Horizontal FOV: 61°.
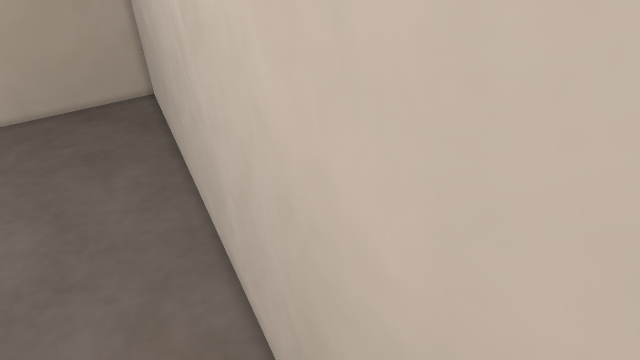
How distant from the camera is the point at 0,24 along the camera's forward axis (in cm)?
232.5

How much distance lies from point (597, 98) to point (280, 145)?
1.578ft

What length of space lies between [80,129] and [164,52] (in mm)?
951

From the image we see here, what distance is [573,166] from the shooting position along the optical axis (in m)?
0.224

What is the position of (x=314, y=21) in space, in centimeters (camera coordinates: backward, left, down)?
(-44.8, 0.4, -12.9)

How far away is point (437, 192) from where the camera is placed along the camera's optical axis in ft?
1.097

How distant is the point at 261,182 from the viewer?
0.827 m

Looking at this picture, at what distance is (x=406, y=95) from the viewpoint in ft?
1.108

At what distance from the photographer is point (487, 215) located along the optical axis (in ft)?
0.955

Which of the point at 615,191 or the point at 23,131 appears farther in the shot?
the point at 23,131

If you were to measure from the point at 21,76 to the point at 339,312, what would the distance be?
7.729ft

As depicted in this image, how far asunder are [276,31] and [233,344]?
0.898 m

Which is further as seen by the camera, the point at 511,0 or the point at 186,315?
the point at 186,315

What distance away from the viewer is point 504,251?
0.285 m

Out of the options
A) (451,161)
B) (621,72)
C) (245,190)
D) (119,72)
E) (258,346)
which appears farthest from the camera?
(119,72)

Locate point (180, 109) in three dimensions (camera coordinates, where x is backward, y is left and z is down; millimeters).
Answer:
(-1686, 429, -217)

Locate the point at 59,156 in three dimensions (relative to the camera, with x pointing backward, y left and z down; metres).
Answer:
(-2.192, 1.041, -0.094)

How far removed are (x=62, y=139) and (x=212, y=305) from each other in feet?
4.435

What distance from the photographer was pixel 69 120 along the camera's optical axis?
8.228ft

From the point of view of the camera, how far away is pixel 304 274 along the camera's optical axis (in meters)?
0.726

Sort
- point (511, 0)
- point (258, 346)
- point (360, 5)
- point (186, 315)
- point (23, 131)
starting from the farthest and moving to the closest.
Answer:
point (23, 131) > point (186, 315) > point (258, 346) > point (360, 5) > point (511, 0)

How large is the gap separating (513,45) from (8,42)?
2619 mm

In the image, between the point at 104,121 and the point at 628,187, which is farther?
the point at 104,121
